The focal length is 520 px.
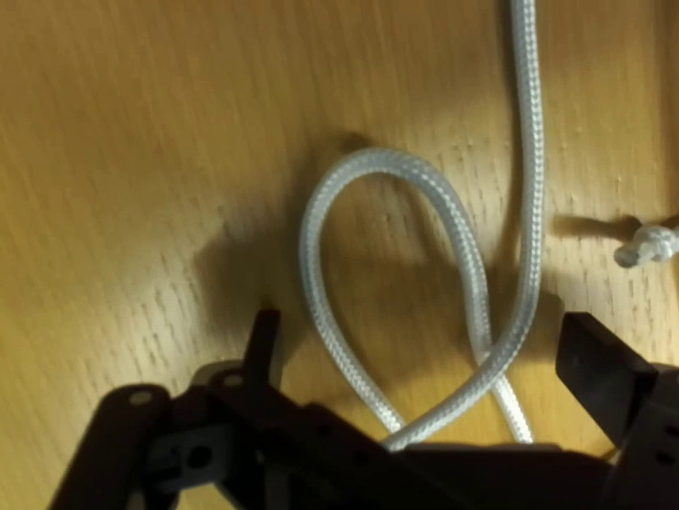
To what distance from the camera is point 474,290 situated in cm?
15.7

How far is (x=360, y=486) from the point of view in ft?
0.254

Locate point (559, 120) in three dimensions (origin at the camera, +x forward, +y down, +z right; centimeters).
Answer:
(15.3, -3.9, 6.4)

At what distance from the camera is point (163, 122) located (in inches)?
5.75

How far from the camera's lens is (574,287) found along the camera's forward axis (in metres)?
0.167

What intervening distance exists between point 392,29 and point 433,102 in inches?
0.90

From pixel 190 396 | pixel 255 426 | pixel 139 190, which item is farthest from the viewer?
pixel 139 190

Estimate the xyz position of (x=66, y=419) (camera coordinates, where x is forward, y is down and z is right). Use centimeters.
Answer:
(16.7, 5.4, -8.9)

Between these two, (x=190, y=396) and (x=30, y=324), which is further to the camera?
(x=30, y=324)

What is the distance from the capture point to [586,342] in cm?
14.5

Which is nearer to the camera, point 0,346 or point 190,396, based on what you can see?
point 190,396

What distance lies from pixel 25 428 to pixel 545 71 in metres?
0.196

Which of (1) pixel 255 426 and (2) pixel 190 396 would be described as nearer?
(1) pixel 255 426

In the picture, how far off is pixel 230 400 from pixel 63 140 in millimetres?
92

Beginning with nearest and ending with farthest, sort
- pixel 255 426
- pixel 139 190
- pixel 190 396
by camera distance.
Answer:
pixel 255 426, pixel 190 396, pixel 139 190

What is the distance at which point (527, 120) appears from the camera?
14.8 centimetres

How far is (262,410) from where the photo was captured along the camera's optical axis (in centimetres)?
10.3

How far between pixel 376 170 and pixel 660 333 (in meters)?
0.110

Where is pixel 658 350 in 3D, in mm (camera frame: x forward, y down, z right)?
(175, 32, 105)

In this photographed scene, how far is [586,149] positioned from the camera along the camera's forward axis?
0.511 ft

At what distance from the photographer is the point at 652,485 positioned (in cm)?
7.8

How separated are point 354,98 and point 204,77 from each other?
0.139ft

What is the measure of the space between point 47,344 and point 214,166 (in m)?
0.078
